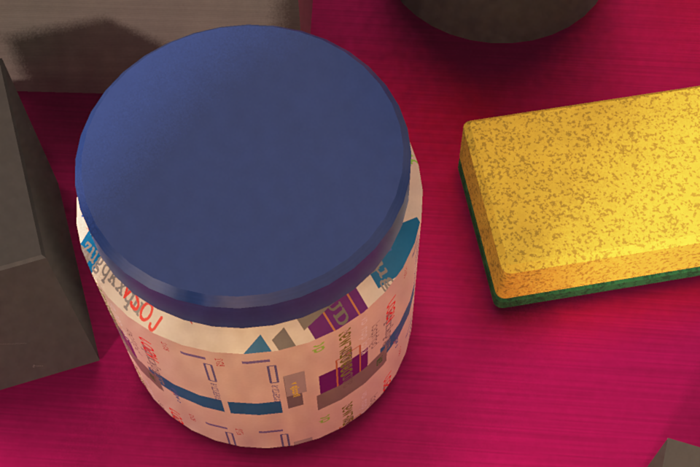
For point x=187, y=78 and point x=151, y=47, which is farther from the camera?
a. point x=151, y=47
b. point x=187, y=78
a. point x=151, y=47
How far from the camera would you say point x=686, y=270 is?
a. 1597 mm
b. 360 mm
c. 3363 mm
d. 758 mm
b. 360 mm
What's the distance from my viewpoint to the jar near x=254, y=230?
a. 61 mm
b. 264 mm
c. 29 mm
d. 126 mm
b. 264 mm
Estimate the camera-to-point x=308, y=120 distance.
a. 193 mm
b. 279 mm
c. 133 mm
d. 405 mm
b. 279 mm
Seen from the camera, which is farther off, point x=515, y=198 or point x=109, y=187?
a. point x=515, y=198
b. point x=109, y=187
a. point x=515, y=198
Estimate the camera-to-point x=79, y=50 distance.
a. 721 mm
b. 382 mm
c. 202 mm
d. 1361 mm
b. 382 mm
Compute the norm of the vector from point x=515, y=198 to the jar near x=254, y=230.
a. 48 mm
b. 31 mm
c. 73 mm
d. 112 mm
d. 112 mm
